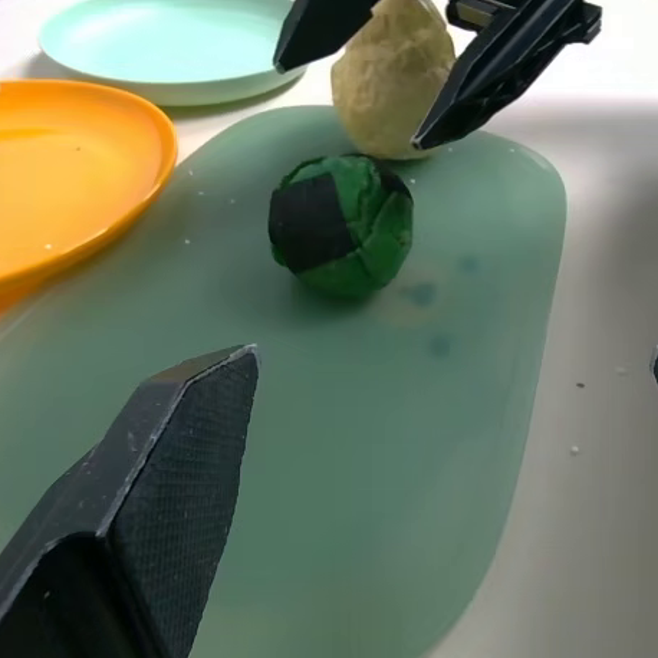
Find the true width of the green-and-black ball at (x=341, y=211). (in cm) 5.5 cm
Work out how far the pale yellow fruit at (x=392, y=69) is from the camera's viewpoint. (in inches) 10.9 in
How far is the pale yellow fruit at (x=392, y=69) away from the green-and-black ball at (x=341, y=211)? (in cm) 10.9 cm
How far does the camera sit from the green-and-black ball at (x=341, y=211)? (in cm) 20.8 cm
